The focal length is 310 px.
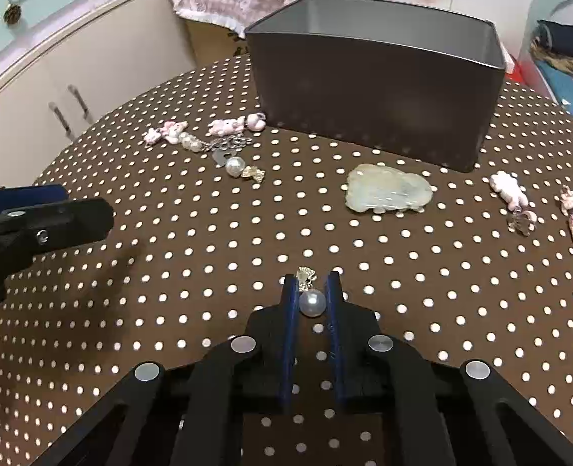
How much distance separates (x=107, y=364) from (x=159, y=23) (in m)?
0.986

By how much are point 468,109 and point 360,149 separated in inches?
2.80

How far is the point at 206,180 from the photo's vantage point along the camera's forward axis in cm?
18.2

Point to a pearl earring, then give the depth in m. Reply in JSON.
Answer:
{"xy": [311, 304], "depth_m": 0.125}

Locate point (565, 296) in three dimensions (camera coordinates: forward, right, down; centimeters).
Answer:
(10.5, 13.7, 3.5)

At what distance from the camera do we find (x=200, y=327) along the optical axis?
13.0 centimetres

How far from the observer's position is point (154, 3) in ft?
2.249

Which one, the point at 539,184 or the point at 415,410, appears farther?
the point at 539,184

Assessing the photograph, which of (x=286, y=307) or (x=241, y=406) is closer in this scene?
(x=241, y=406)

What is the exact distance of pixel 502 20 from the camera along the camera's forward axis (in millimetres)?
895

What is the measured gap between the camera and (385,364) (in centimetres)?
7.0

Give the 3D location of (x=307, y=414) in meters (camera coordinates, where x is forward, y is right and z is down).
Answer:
(0.104, 0.007, 0.069)

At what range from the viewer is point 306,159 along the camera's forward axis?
180 mm

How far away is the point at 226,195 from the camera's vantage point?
0.565 ft

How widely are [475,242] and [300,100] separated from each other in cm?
12.8

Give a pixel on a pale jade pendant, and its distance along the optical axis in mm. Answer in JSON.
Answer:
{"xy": [388, 189], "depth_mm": 147}

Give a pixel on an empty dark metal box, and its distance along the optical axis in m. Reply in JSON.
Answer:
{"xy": [376, 78], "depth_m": 0.140}

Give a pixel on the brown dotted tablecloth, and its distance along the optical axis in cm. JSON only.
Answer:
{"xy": [265, 239], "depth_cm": 15.2}

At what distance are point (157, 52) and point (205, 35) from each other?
170mm

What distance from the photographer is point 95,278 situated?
15.2 centimetres

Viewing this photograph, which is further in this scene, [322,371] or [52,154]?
[52,154]
